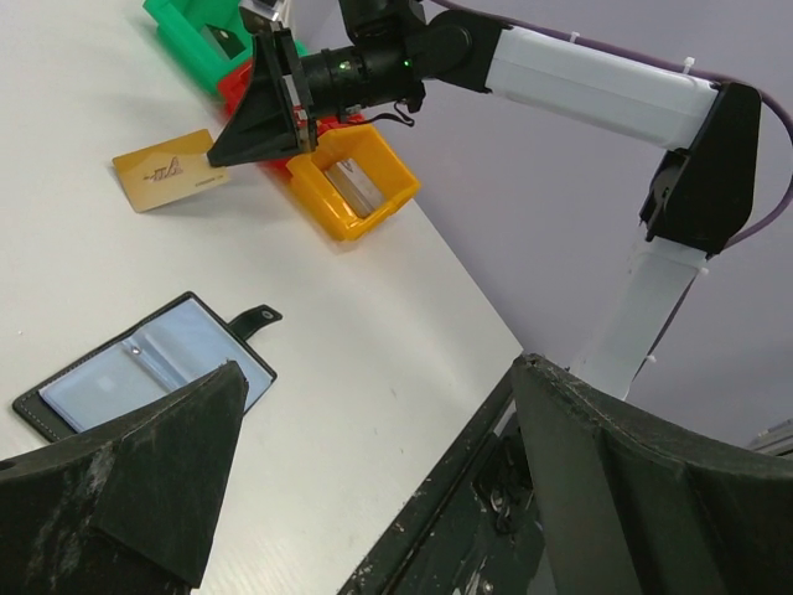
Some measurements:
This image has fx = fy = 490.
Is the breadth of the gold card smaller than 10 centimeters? Yes
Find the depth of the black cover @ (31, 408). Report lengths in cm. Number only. 27.3
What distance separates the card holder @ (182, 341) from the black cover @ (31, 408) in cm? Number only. 10.9
